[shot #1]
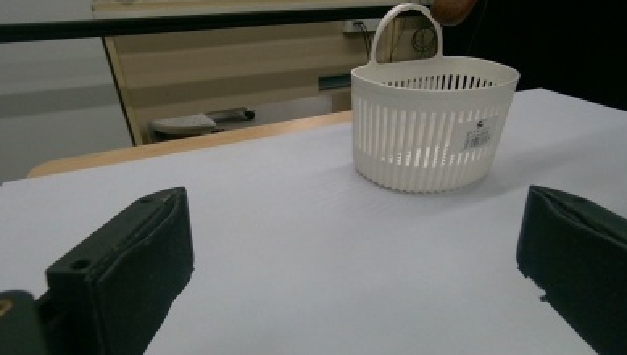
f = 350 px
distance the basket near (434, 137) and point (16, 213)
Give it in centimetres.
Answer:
about 37.7 cm
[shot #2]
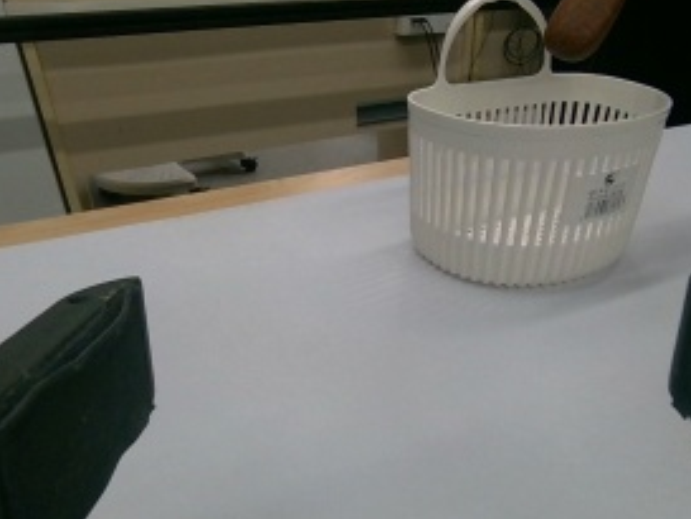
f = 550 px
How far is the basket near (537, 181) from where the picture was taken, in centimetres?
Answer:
about 29.2 cm
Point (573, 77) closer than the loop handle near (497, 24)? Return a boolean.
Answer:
true
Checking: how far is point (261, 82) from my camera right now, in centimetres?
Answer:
about 144.4 cm
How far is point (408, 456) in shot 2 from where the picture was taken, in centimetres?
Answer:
about 22.3 cm
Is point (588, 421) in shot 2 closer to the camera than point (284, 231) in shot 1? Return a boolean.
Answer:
true
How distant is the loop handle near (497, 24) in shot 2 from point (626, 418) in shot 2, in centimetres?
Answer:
about 159.0 cm
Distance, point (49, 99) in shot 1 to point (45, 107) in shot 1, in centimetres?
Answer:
about 3.0 cm
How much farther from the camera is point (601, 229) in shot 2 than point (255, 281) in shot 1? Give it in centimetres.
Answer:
7.7 cm
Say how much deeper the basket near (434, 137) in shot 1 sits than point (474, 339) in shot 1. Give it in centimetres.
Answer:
about 10.1 cm
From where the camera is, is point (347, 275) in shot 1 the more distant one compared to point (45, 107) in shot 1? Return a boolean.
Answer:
false
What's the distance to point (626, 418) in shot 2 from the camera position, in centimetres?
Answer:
about 23.6 cm
